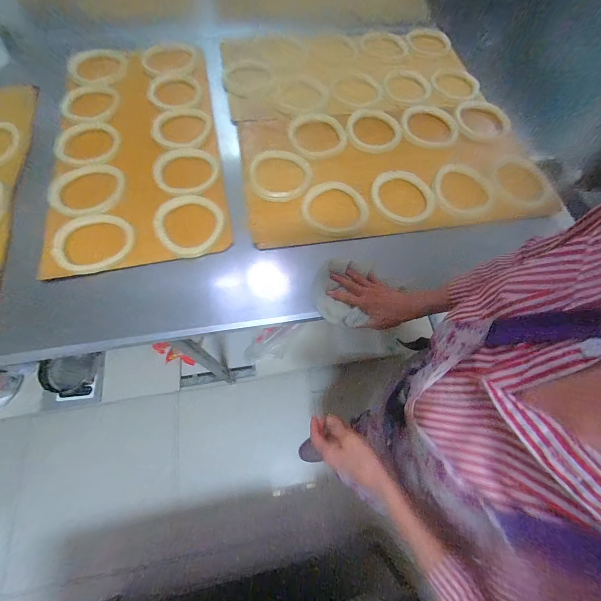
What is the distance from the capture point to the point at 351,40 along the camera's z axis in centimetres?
101.2

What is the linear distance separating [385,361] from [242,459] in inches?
32.03

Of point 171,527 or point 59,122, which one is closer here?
point 59,122

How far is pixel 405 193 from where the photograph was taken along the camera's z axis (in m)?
0.716

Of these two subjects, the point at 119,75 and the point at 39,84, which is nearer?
the point at 119,75

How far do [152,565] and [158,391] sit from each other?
2.281ft

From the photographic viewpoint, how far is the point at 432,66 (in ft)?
3.559

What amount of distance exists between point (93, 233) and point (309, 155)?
569 mm

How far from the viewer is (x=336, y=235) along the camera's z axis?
66.6 cm

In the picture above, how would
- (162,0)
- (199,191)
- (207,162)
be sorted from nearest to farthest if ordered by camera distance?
(199,191)
(207,162)
(162,0)

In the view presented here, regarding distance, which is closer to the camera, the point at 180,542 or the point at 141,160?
the point at 141,160

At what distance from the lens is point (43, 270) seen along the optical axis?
59.0cm

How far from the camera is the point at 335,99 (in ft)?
2.867

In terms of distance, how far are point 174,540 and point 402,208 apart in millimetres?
1543

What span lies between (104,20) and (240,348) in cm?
133.1

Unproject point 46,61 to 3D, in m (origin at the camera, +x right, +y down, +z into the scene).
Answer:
(-0.919, -0.865, 1.016)

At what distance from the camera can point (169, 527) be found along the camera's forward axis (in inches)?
50.15

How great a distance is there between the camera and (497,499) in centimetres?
22.1

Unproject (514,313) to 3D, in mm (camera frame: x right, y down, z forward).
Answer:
(190, 11, 250)

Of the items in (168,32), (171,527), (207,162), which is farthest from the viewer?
(171,527)

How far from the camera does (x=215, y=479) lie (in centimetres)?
126.7

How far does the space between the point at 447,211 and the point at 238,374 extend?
3.236 feet

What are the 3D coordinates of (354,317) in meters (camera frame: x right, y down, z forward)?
(0.107, 0.033, 0.553)
